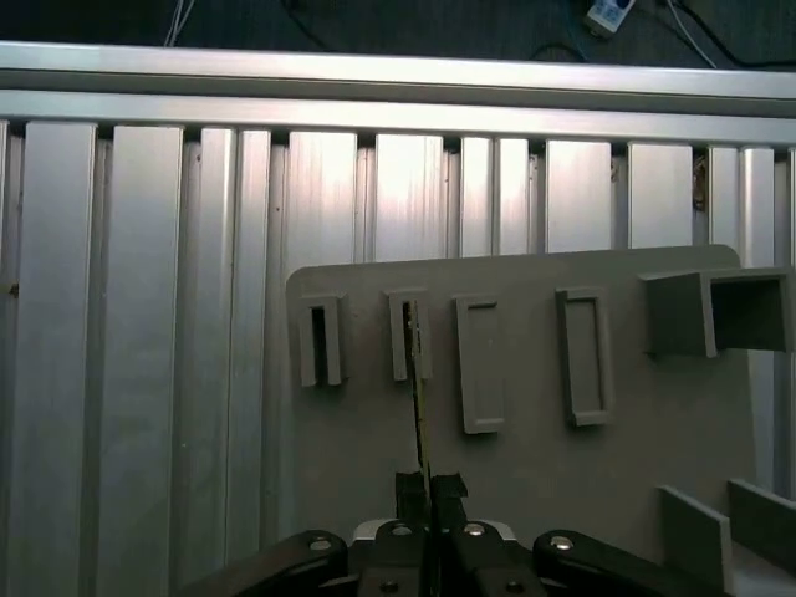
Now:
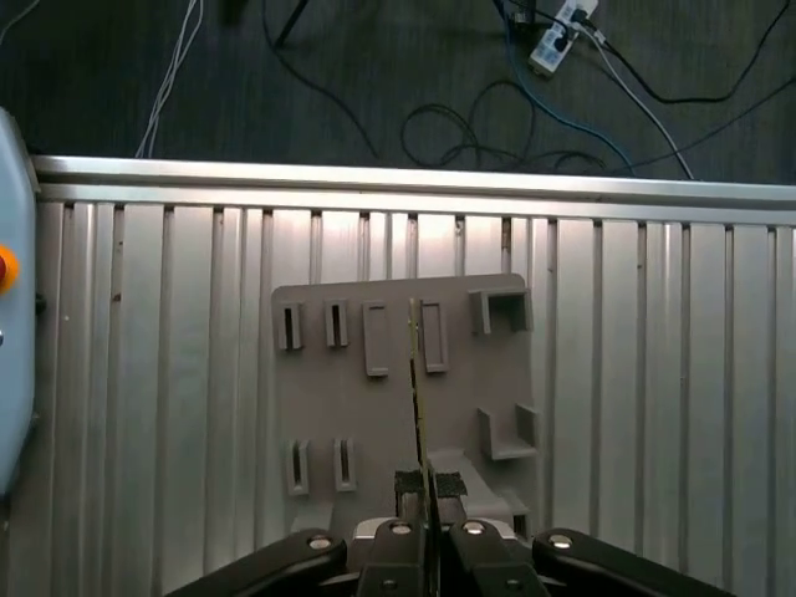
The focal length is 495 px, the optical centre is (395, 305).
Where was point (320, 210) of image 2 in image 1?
[373, 133]
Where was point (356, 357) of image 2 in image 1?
[443, 398]
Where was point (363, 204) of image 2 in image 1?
[451, 123]
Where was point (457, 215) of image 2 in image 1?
[613, 143]
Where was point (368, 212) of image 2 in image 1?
[460, 136]
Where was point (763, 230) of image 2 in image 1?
out of view
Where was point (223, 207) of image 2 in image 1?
[200, 127]
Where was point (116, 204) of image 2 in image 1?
[11, 123]
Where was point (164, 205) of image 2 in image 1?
[97, 125]
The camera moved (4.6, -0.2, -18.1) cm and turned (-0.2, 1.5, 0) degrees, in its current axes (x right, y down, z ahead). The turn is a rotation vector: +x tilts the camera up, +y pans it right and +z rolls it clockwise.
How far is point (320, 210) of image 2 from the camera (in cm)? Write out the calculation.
Match in image 1: (373, 133)
Lens distortion: small
Corrected for the turn = (373, 133) rotated by (0.2, -1.5, 0) degrees = (360, 131)
Shift in y = 131 − 210 = -79 px
Pixels from centre = 131 − 305 = -174 px
Depth = (focal length × move down − pixels from centre × move ahead) / shift = (495 × (-0.2) − (-174) × (-18.1)) / (-79) = (-99 − 3149.4) / (-79) = -3248.4 / (-79) = 41.1 cm
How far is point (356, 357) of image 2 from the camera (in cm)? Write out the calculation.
Match in image 1: (443, 398)
Lens distortion: small
Corrected for the turn = (443, 398) rotated by (0.2, -1.5, 0) degrees = (430, 396)
Shift in x = 430 − 356 = 74 px
Pixels from centre = 430 − 395 = 35 px
Depth = (focal length × move right − pixels from centre × move ahead) / shift = (495 × 4.6 − 35 × (-18.1)) / 74 = (2277 − (-633.5)) / 74 = 2910.5 / 74 = 39.3 cm
